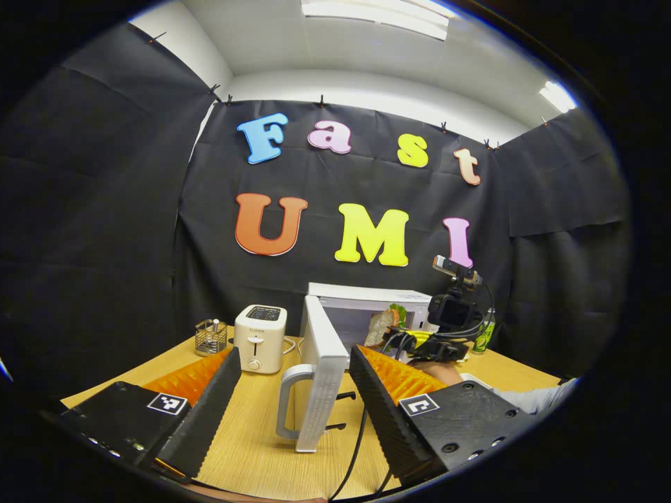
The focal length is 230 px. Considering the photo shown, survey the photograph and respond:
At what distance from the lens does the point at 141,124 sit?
0.44 metres

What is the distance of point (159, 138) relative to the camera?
0.56 meters

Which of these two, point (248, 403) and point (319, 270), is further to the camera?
point (319, 270)

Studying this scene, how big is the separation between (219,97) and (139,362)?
1576 mm

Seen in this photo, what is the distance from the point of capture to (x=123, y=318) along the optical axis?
0.48 metres

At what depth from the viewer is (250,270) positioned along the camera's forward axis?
0.84 m

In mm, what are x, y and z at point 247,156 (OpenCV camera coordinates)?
(-389, -500, 883)

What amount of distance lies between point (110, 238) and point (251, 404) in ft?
2.30

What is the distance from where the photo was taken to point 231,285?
81.5cm

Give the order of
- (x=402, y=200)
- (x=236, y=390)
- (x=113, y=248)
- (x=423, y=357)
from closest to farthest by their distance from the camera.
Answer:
(x=423, y=357) → (x=236, y=390) → (x=113, y=248) → (x=402, y=200)

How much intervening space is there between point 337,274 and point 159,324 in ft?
2.60

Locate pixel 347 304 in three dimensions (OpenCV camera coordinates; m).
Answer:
(0.027, 0.131, 0.478)

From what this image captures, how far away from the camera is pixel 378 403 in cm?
8.5

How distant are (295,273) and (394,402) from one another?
82.4 cm

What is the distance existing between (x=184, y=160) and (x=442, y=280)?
50.96 inches

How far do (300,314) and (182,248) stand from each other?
0.59m

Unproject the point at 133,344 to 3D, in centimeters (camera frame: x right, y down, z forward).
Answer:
(-73.6, 40.2, 50.7)

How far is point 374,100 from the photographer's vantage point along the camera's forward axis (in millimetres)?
1047

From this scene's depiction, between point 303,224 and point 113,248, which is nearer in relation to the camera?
point 113,248

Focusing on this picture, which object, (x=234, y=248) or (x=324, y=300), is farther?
(x=234, y=248)

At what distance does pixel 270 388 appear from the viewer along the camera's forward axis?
0.38 m

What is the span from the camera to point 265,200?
2.902 ft

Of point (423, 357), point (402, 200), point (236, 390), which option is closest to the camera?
point (423, 357)
